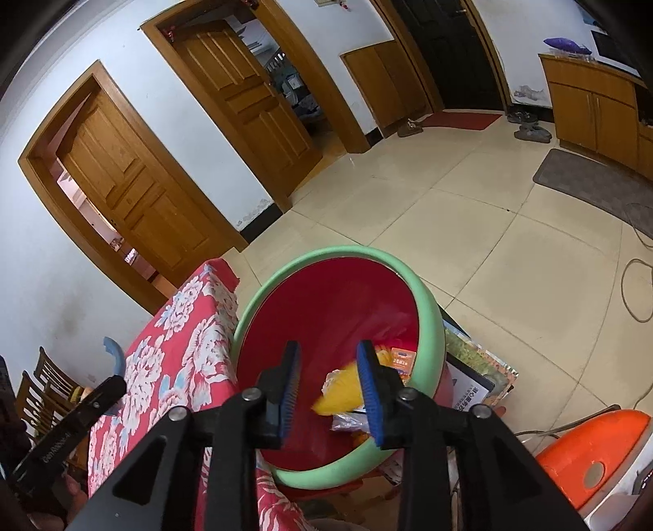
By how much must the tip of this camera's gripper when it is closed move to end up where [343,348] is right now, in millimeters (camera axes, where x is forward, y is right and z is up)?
(268, 25, -68)

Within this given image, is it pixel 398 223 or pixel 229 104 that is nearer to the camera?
pixel 398 223

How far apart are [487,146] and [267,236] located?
164.8 cm

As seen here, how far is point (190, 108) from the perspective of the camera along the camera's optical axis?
1179 mm

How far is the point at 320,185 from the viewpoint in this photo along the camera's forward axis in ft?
6.22

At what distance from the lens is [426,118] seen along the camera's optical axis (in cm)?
190.7

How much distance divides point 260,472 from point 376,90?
244.9 centimetres

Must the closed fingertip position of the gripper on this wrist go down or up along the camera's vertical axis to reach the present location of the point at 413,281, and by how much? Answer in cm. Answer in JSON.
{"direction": "up", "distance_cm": 3.9}

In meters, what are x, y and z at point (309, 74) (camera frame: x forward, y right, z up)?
(1.506, -0.146, 1.696)

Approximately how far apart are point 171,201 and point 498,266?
2.09m

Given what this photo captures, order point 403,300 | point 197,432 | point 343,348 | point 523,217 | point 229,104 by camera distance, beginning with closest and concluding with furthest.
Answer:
1. point 197,432
2. point 403,300
3. point 343,348
4. point 523,217
5. point 229,104

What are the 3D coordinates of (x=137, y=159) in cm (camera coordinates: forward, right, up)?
(130.8, -143.8, 94.5)

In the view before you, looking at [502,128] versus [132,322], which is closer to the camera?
[502,128]

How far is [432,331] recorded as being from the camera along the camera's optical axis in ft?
0.52

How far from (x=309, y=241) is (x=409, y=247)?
613mm

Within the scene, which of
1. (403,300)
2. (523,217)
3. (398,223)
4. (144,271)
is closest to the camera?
(403,300)

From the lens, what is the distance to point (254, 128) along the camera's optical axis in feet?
5.67

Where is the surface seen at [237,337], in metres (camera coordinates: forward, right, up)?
(0.293, -0.113, -0.067)

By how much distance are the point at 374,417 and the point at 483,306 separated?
0.74 metres

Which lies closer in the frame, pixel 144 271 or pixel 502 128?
pixel 502 128

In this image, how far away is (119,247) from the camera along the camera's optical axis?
97.45 inches

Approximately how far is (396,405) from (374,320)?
11.22 inches

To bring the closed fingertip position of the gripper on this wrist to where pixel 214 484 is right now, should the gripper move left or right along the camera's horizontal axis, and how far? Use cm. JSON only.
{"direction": "left", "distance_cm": 2.8}

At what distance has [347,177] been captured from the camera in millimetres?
1759

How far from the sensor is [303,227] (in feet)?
5.10

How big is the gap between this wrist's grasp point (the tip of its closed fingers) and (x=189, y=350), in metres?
0.24

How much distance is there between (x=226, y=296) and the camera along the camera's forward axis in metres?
0.38
